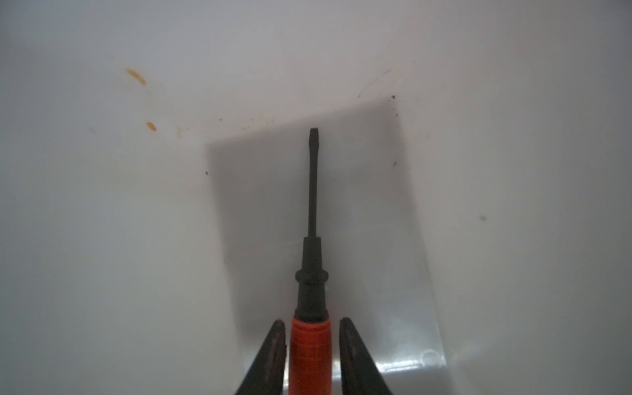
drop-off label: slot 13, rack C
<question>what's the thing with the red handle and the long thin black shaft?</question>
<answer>It's a flathead screwdriver.</answer>
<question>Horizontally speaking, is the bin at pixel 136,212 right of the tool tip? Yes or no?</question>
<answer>no</answer>
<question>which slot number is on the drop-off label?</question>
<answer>The label says slot 13.</answer>
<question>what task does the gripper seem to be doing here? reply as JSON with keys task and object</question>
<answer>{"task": "picking up or placing in a white container", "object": "red and black hand tool"}</answer>
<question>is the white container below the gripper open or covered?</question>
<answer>It's open at the top.</answer>
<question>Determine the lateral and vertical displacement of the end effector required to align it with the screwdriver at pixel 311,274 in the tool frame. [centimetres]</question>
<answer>right 0.1 centimetres, then up 2.1 centimetres</answer>
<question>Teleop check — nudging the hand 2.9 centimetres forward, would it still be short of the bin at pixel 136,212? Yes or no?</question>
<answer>yes</answer>
